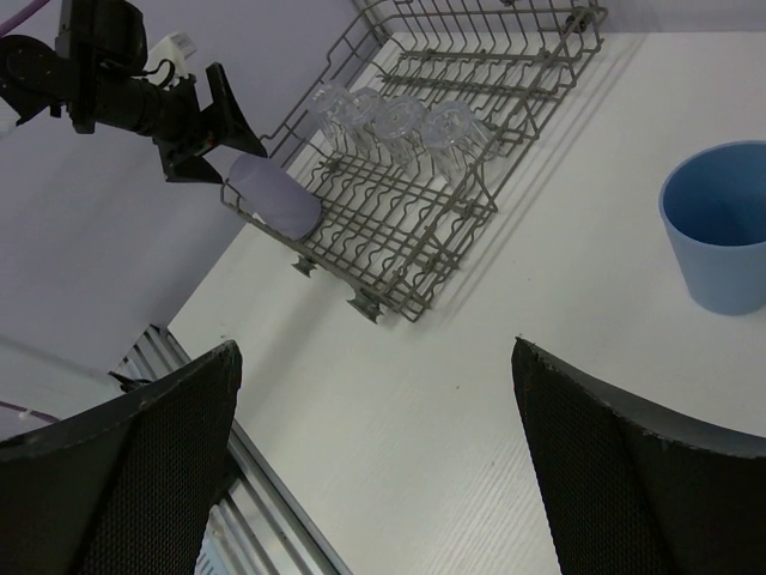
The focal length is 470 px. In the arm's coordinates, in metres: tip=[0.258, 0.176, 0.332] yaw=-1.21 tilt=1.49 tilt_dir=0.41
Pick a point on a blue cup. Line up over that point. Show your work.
Blue cup: at (713, 194)
Spot straight below the gripper: (576, 507)
Error right in the picture ≈ 0.165 m
Error up in the picture ≈ 0.192 m
Picture right, in the arm's axes = (cos(yaw), sin(yaw)) = (cos(-1.21), sin(-1.21)) = (0.353, -0.936)
Picture up, in the arm's axes = (-sin(yaw), cos(yaw)) = (0.936, 0.353)
Move = error right · picture right + error up · picture up = 0.165 · (0.353, -0.936) + 0.192 · (0.936, 0.353) = (0.238, -0.087) m
New position = tip + move = (0.258, 0.176) + (0.238, -0.087) = (0.496, 0.089) m
Distance to move = √(0.238² + (-0.087)²) = 0.253 m
Lined up to begin with (within 0.02 m)? 0.253 ≥ 0.02, so no
